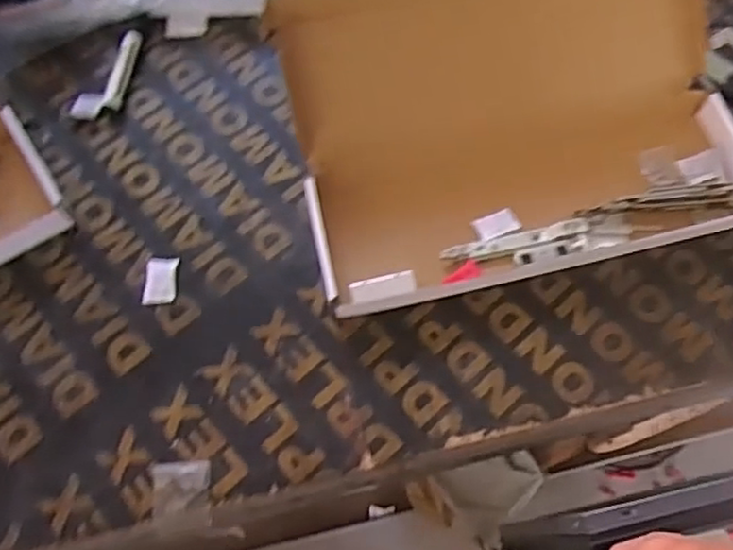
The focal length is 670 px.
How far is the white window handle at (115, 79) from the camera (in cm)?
69.1
